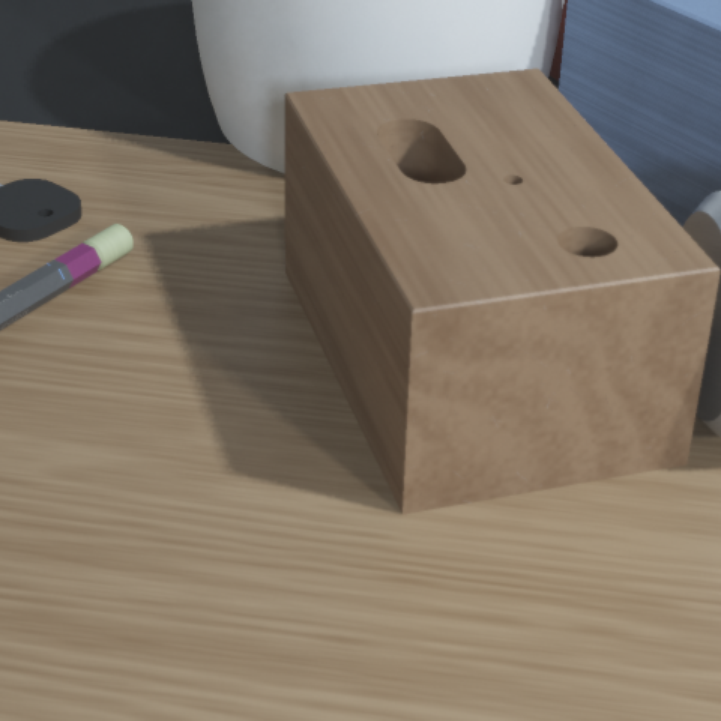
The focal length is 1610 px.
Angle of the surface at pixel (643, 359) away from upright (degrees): 0
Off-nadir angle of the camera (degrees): 56
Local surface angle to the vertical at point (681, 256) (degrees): 90
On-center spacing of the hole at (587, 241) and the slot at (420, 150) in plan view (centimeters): 5.0
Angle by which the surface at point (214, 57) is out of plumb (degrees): 6
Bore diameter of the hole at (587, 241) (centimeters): 1.2
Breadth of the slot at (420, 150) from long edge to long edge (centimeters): 1.4
